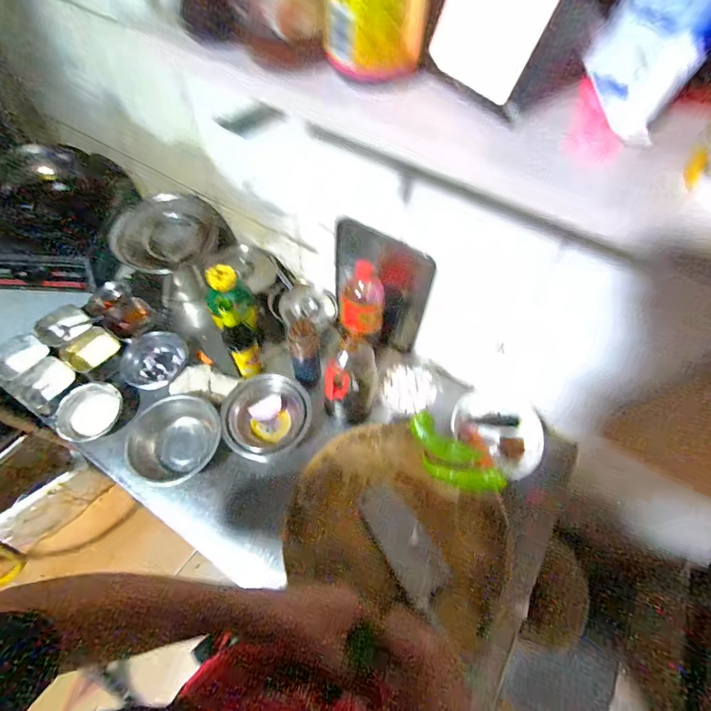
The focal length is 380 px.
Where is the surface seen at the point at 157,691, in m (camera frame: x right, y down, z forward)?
(-0.295, 0.499, 0.565)

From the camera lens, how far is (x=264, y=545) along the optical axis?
0.746 metres

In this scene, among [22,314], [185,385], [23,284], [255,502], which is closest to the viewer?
[255,502]

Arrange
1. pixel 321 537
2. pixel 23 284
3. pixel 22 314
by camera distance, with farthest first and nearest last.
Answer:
1. pixel 22 314
2. pixel 23 284
3. pixel 321 537

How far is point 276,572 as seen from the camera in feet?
2.357

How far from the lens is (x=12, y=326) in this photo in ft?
4.185

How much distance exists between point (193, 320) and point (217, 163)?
44.6 cm

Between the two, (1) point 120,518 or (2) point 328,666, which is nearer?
(2) point 328,666

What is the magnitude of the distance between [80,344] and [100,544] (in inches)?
45.77

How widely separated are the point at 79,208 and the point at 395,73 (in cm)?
124.4

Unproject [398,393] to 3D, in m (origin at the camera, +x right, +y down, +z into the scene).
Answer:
(0.097, 0.085, 0.844)

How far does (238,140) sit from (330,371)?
0.485 m

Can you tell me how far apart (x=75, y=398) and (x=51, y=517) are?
1.084 meters

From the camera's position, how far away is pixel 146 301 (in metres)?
1.037

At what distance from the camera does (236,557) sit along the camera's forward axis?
75.3cm

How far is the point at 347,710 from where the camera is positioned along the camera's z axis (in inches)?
20.83

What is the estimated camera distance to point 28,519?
1477mm

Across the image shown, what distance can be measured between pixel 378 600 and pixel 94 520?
5.276 feet

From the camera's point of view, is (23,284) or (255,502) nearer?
(255,502)

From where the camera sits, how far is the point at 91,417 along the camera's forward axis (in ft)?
2.766

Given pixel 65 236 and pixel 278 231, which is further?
pixel 65 236

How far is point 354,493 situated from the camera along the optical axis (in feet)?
2.318

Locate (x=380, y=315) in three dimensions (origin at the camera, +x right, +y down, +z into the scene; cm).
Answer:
(5.2, -8.5, 80.2)
